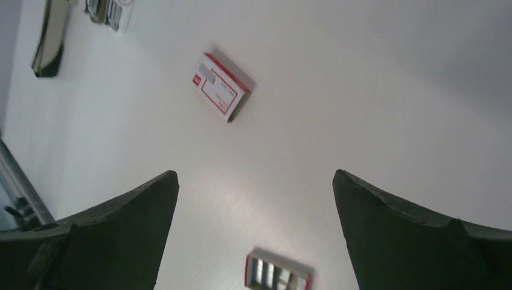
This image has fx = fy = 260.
From the end effector fingertips to the box at x=219, y=87 it is 5.8in.
